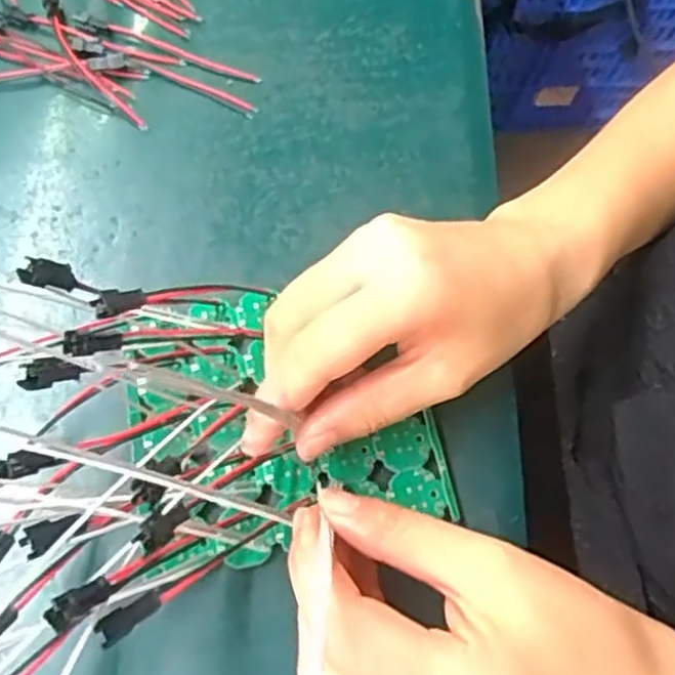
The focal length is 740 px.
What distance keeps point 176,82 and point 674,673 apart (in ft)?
1.06

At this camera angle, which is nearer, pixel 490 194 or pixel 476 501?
pixel 476 501

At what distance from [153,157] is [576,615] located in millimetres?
262

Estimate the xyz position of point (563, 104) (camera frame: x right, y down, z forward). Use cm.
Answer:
(35.7, -37.0, 115.5)

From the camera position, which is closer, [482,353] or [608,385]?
[482,353]

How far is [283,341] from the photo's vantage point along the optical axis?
257 millimetres

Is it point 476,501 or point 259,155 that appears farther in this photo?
point 259,155

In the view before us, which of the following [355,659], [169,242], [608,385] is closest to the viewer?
[355,659]

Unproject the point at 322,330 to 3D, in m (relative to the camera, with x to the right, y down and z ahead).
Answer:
(-0.005, -0.003, 0.249)

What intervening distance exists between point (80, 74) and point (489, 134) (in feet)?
0.68

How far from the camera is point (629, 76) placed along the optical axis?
3.618ft

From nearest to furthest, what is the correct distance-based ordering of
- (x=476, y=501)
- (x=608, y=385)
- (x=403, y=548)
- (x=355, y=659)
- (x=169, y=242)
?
(x=355, y=659)
(x=403, y=548)
(x=476, y=501)
(x=169, y=242)
(x=608, y=385)

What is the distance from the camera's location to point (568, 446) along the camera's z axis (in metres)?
0.40

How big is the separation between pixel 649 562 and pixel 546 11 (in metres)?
0.78

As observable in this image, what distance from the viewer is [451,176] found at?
356mm

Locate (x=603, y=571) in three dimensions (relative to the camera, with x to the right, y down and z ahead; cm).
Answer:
(13.2, 11.5, 39.2)

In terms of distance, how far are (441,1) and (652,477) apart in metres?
0.26

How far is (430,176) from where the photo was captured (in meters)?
0.35

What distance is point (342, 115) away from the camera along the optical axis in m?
0.36

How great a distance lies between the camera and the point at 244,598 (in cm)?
28.9

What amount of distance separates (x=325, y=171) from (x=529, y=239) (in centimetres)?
11.2

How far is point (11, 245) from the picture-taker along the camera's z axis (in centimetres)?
33.1

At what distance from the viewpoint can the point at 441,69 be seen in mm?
374
